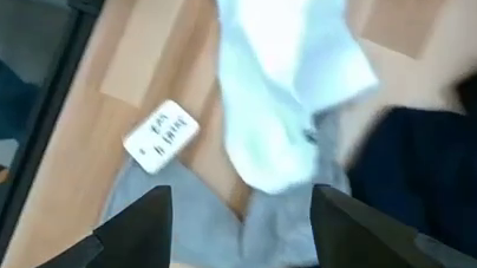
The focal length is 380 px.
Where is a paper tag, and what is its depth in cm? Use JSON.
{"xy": [163, 136], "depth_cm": 27.6}
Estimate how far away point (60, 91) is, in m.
0.289
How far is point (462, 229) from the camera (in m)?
0.228
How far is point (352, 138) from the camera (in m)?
0.279
